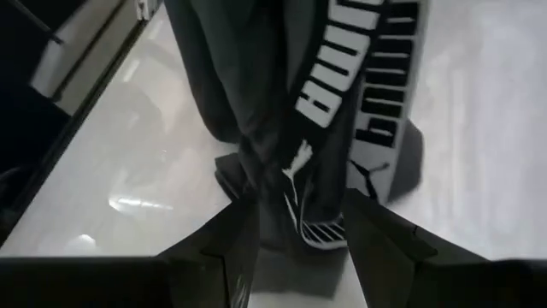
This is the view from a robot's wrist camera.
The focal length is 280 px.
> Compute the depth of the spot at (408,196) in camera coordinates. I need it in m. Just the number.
0.191
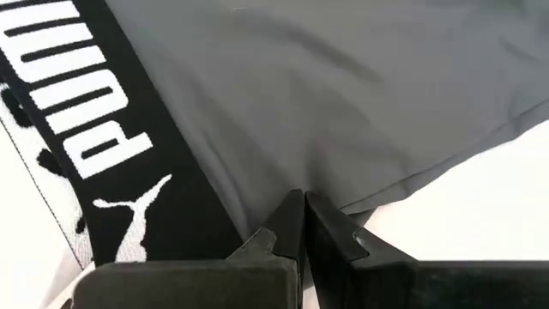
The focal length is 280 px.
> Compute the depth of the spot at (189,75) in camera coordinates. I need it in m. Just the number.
0.120
